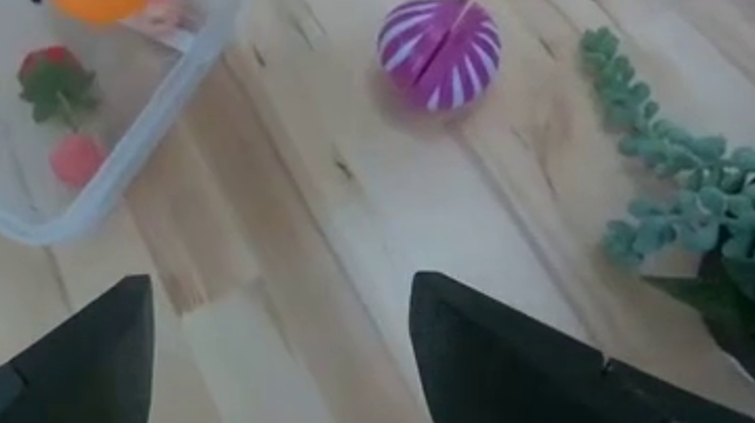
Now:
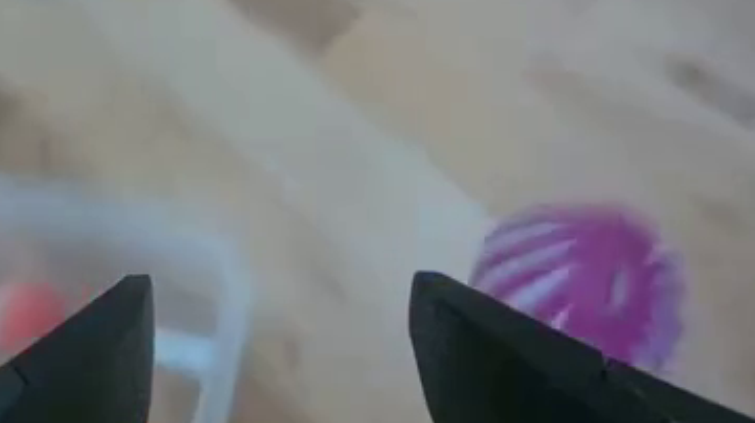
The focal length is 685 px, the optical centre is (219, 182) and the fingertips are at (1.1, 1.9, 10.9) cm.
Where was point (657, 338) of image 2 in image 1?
[472, 78]
